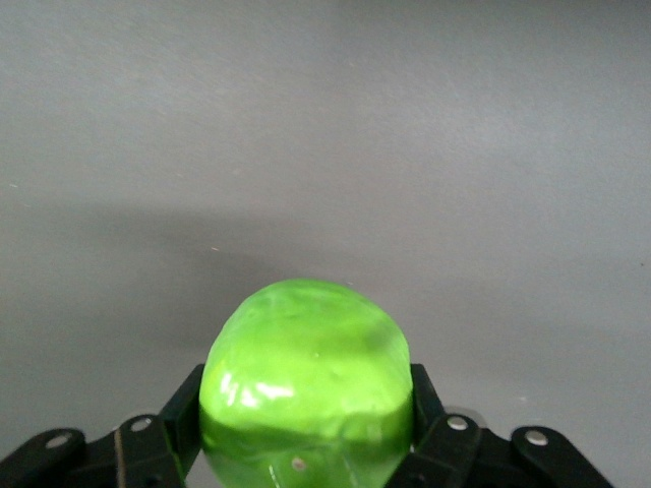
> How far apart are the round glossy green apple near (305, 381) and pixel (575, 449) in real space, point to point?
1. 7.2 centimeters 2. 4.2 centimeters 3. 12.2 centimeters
1
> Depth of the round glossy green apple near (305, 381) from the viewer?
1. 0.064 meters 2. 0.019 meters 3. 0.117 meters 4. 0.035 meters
3
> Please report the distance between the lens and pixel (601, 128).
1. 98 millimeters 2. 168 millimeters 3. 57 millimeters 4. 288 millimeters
4
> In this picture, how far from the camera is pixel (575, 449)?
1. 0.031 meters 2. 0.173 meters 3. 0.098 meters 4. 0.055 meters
3
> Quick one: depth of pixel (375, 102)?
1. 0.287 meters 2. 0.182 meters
1
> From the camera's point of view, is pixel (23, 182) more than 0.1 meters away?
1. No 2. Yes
2
